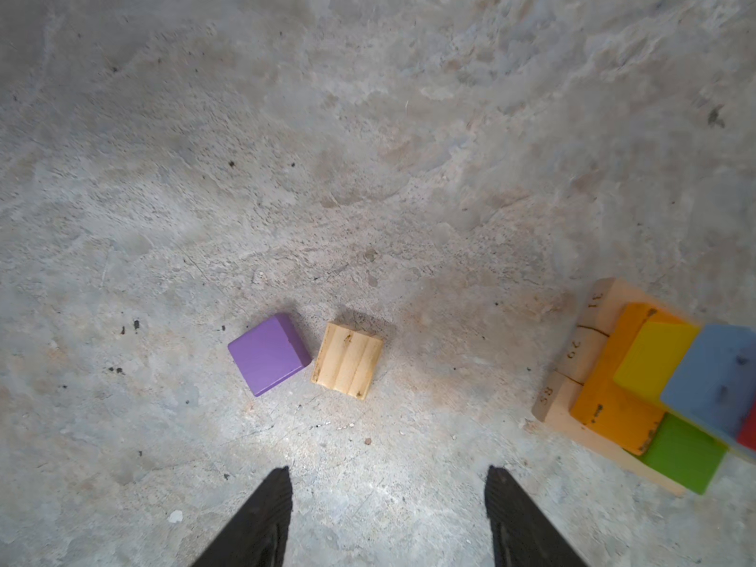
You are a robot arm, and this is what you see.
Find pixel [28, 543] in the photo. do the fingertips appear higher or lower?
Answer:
Higher.
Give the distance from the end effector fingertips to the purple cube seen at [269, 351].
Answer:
0.093 m.
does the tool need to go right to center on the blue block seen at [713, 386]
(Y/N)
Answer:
Y.
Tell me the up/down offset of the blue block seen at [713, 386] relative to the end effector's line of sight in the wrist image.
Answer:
Up: 0.024 m.
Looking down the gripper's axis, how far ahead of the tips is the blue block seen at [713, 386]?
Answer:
0.013 m.
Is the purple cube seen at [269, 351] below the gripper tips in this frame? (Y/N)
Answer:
N.
